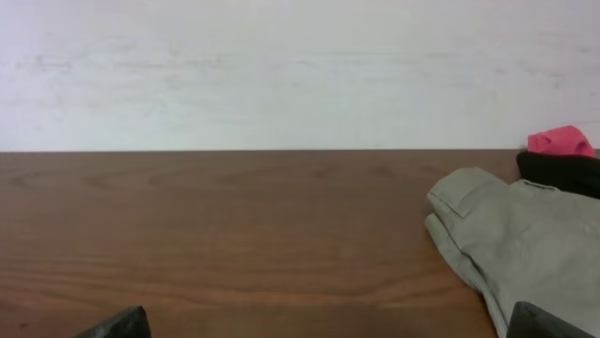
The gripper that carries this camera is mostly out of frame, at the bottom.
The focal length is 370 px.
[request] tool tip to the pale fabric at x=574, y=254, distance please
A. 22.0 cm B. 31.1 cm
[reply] B. 31.1 cm
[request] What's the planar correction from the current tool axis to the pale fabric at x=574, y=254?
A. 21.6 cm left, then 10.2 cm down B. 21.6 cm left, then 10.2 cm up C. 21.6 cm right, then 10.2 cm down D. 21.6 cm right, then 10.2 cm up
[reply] C. 21.6 cm right, then 10.2 cm down
